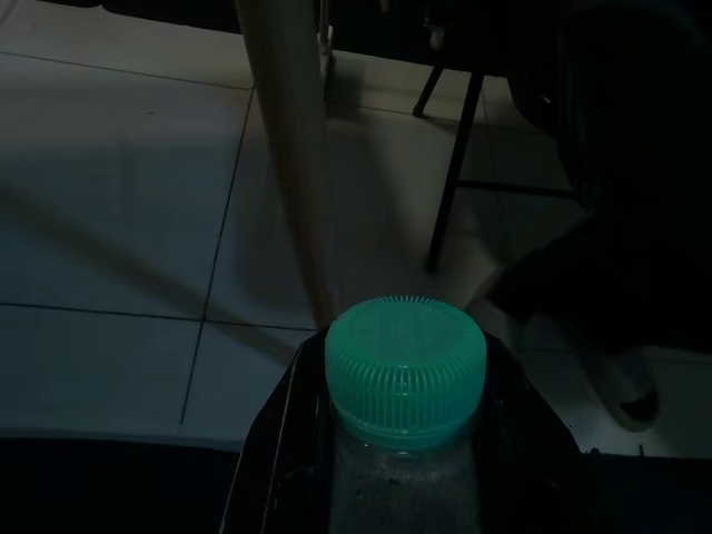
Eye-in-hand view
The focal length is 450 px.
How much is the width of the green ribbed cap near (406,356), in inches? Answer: 1.0
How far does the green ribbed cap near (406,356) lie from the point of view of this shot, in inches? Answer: 2.7
